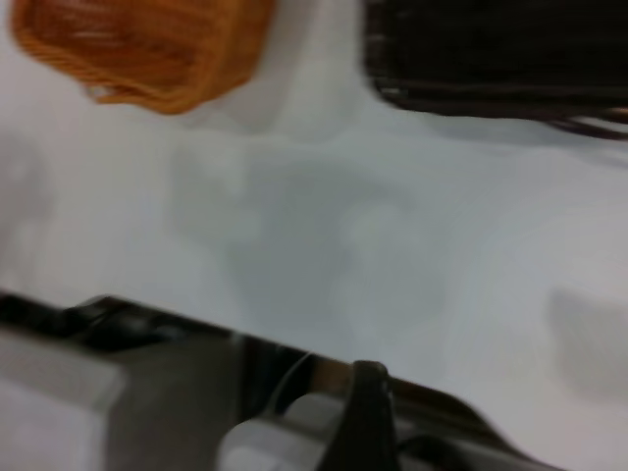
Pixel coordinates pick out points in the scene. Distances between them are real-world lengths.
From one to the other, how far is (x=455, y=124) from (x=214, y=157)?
19.9 centimetres

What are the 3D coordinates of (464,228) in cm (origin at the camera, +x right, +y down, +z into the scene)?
(10.3, -0.8, 39.6)

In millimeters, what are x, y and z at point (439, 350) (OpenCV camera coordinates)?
(88, 74, 405)

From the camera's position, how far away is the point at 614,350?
1.162 ft

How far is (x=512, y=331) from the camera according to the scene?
0.382 meters

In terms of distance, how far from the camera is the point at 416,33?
369 mm

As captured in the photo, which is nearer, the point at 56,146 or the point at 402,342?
the point at 402,342

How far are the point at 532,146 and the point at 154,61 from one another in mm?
295

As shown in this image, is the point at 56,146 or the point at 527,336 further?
the point at 56,146

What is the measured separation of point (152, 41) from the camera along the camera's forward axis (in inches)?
19.67

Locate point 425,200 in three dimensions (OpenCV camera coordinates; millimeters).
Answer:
(80, -28, 408)

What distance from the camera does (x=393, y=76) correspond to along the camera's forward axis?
364mm

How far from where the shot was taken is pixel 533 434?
378 mm

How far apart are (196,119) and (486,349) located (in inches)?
11.51

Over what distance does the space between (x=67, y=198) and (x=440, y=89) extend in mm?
380

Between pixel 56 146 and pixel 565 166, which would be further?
pixel 56 146

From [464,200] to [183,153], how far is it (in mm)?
241

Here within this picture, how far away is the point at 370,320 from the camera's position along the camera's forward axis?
428mm

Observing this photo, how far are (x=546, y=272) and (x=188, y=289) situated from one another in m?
0.283

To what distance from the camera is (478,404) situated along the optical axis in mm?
394

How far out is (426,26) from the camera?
370mm
